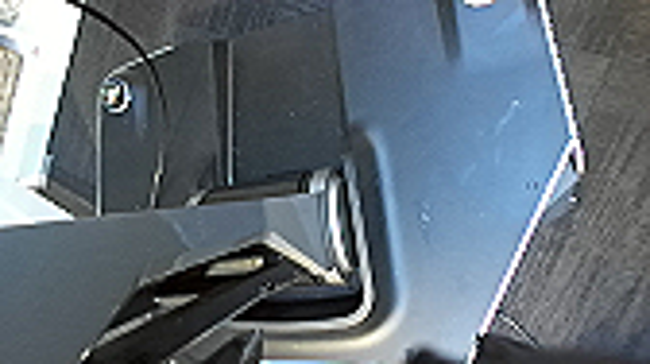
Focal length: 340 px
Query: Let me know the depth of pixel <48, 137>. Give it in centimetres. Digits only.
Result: 79.5
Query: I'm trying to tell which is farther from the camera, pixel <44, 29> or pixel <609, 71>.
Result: pixel <44, 29>
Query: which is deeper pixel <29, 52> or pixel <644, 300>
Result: pixel <29, 52>
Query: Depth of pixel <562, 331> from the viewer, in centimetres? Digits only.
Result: 53.3
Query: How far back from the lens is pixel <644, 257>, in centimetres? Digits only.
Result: 49.3
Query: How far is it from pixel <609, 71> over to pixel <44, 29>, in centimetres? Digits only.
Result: 107.3
